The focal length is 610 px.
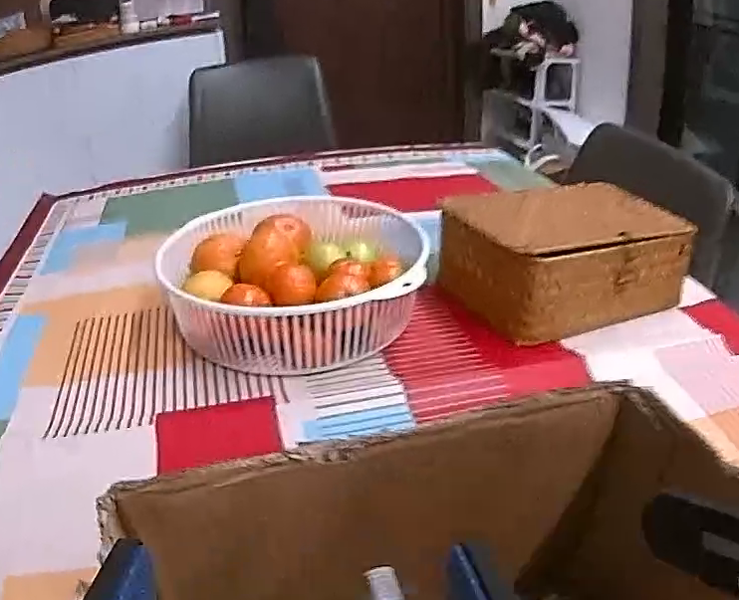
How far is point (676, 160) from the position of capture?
0.793 metres

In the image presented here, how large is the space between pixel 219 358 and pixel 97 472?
0.148 m

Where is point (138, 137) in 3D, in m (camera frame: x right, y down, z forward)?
(-0.687, -0.517, 1.744)

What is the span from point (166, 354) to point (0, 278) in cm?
35.0

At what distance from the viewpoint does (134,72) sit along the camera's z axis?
1657mm

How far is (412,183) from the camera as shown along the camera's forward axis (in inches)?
37.68

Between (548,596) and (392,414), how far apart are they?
0.191 metres

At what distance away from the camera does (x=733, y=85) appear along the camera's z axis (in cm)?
146.9

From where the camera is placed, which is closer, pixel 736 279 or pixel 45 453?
pixel 45 453

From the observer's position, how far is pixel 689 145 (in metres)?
1.730

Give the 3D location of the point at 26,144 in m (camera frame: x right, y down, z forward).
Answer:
(-1.030, -0.518, 1.639)

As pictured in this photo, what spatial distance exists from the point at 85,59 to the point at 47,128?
9.66 inches

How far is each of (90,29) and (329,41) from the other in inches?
35.74

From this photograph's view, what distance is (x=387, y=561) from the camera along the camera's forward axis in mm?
254

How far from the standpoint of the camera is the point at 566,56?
2.006m

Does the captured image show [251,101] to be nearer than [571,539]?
No

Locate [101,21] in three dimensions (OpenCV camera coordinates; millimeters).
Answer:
(-829, -943, 1714)

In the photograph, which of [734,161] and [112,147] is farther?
[112,147]

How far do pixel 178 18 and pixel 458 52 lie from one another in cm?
105.8

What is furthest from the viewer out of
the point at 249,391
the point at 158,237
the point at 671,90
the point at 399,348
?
the point at 671,90

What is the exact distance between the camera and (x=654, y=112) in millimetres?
1776

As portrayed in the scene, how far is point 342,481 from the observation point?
0.730 feet

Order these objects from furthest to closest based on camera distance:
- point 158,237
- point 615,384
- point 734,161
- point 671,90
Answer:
point 671,90
point 734,161
point 158,237
point 615,384
